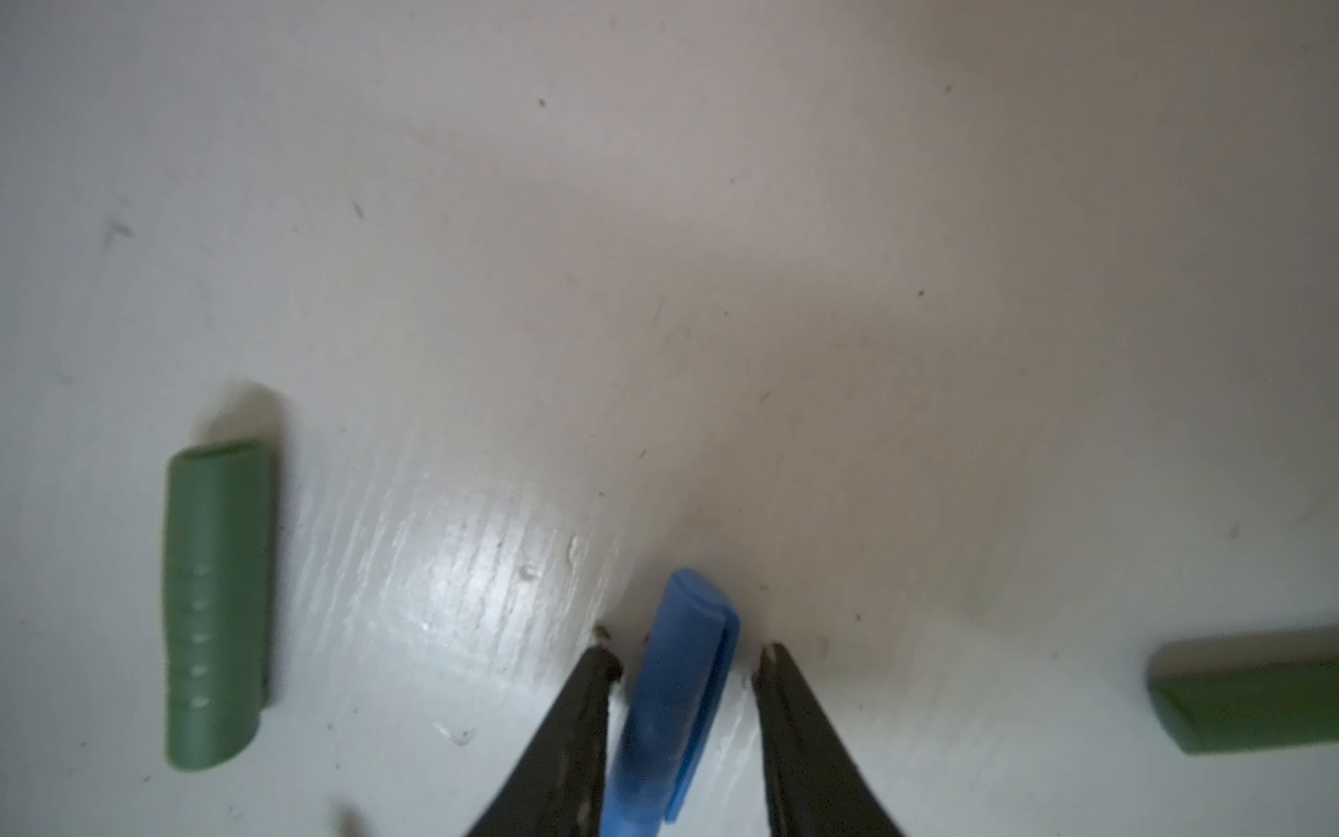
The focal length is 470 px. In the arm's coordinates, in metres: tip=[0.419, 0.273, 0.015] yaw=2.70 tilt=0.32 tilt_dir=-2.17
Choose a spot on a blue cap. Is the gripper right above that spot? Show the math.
Blue cap: pixel (694, 632)
Going straight down, the gripper lands at: (681, 673)
Error right in the picture ≈ 0.002 m
Error up in the picture ≈ 0.012 m
Picture right, in the arm's axes = (cos(yaw), sin(yaw)) = (cos(2.70), sin(2.70)) = (-0.904, 0.427)
Picture up, in the arm's axes = (-sin(yaw), cos(yaw)) = (-0.427, -0.904)
Move = error right × picture right + error up × picture up = 0.002 × (-0.904, 0.427) + 0.012 × (-0.427, -0.904) = (-0.007, -0.010) m
Target = tip + move = (0.419, 0.273) + (-0.007, -0.010) = (0.412, 0.263) m
Distance to move = √((-0.007)² + (-0.010)²) = 0.012 m
Lined up (within 0.02 m)? 0.012 < 0.02, so yes
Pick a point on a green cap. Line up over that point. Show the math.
Green cap: pixel (220, 478)
Going straight down, the gripper lands at: (681, 673)
Error right in the picture ≈ -0.077 m
Error up in the picture ≈ 0.041 m
Picture right, in the arm's axes = (cos(yaw), sin(yaw)) = (cos(2.70), sin(2.70)) = (-0.904, 0.427)
Picture up, in the arm's axes = (-sin(yaw), cos(yaw)) = (-0.427, -0.904)
Move = error right × picture right + error up × picture up = -0.077 × (-0.904, 0.427) + 0.041 × (-0.427, -0.904) = (0.052, -0.070) m
Target = tip + move = (0.419, 0.273) + (0.052, -0.070) = (0.471, 0.203) m
Distance to move = √(0.052² + (-0.070)²) = 0.087 m
Already lined up (within 0.02 m)? 0.087 ≥ 0.02, so no
